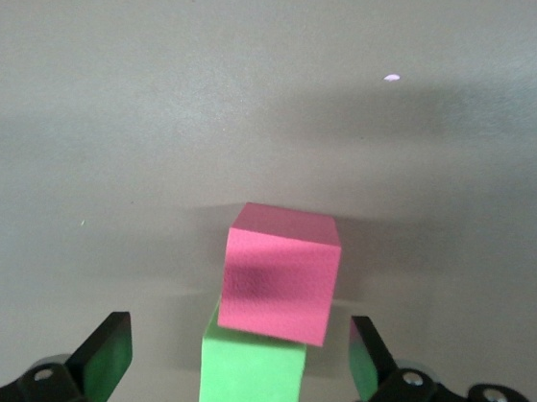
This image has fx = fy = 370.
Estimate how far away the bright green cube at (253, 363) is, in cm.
21.6
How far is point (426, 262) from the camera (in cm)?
24.8
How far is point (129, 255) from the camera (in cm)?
27.2
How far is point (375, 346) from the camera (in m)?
0.124
